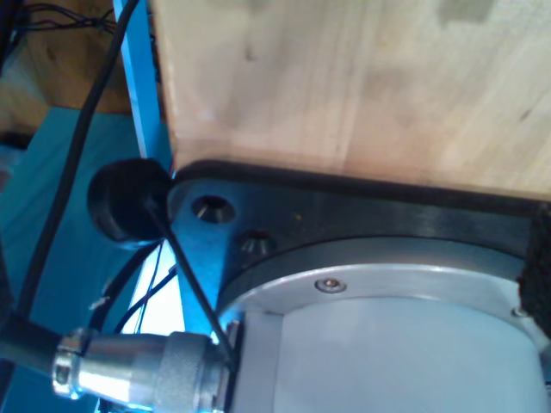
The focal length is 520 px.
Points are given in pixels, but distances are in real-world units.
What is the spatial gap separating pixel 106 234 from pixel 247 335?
5.0 cm

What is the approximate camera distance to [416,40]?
10.1cm

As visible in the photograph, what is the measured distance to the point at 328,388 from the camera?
0.136 m

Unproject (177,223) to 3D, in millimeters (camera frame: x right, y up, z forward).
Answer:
(-26, -4, 144)

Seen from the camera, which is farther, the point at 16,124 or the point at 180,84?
the point at 16,124

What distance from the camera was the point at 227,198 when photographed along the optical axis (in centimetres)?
13.3

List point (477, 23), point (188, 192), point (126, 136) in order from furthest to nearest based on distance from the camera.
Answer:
point (126, 136), point (188, 192), point (477, 23)

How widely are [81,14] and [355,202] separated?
0.851 meters

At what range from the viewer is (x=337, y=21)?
0.100m

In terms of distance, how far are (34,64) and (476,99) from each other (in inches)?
38.12

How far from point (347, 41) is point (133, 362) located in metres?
0.106

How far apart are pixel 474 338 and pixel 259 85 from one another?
0.087m

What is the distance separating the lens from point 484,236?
0.134 meters

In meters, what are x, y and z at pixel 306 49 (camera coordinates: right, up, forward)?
(0.007, 0.032, 0.105)

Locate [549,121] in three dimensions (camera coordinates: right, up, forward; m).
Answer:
(0.059, 0.019, 0.113)

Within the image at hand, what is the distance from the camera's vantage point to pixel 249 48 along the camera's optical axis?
0.349 feet

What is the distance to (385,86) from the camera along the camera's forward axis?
0.360 ft

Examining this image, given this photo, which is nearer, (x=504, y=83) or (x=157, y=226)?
(x=504, y=83)

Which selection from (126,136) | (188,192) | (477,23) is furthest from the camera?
(126,136)

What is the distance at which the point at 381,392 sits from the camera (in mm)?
132

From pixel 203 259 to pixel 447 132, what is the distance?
3.09 inches

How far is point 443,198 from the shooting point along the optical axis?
0.130 metres

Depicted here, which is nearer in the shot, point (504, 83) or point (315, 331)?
point (504, 83)
